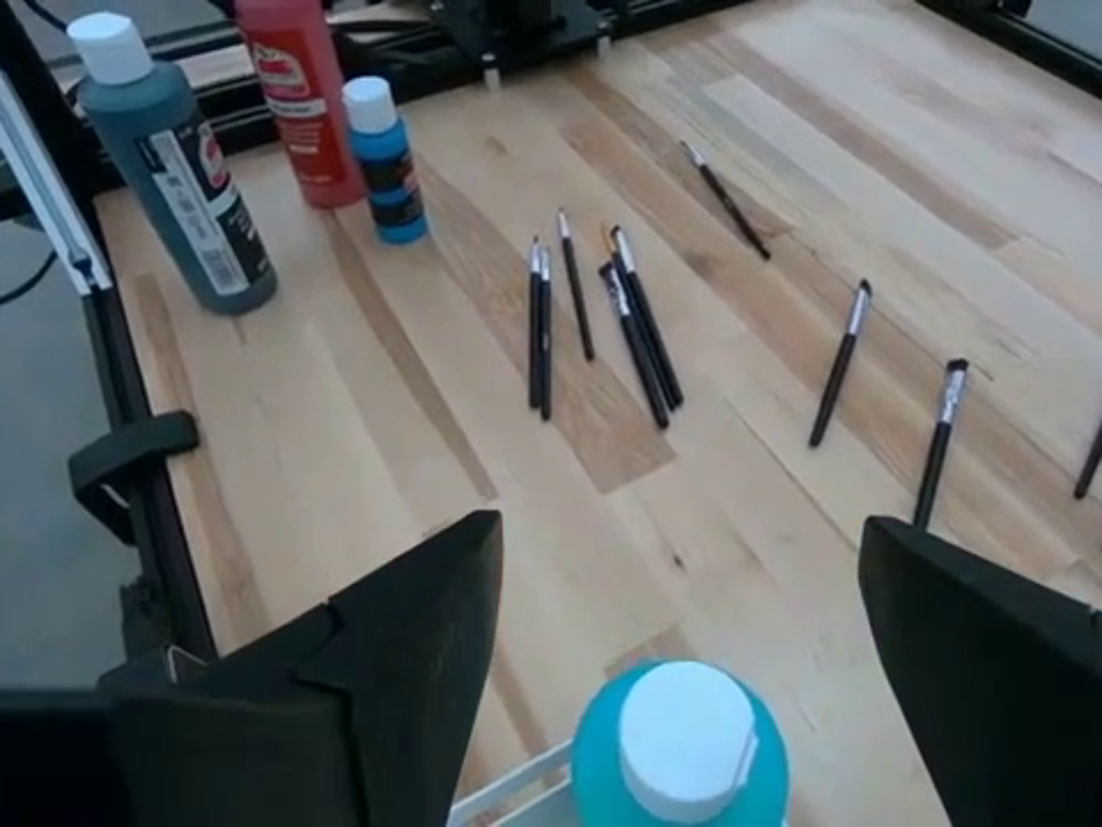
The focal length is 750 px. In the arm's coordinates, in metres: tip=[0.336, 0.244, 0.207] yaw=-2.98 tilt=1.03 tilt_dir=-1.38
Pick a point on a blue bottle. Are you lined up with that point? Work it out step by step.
Blue bottle: at (680, 736)
Spot straight below the gripper: (677, 676)
Offset right in the image ≈ 0.000 m
Offset up in the image ≈ -0.011 m
Image right, in the arm's axes = (cos(yaw), sin(yaw)) = (cos(-2.98), sin(-2.98)) = (-0.987, -0.161)
Image up, in the arm's axes = (-sin(yaw), cos(yaw)) = (0.161, -0.987)
Move = offset right × image right + offset up × image up = 0.000 × (-0.987, -0.161) + (-0.011) × (0.161, -0.987) = (-0.002, 0.011) m
Goal = tip + move = (0.336, 0.244) + (-0.002, 0.011) = (0.334, 0.255) m
Length of the move = √((-0.002)² + 0.011²) = 0.011 m
Lined up (within 0.02 m)? 0.011 < 0.02, so yes
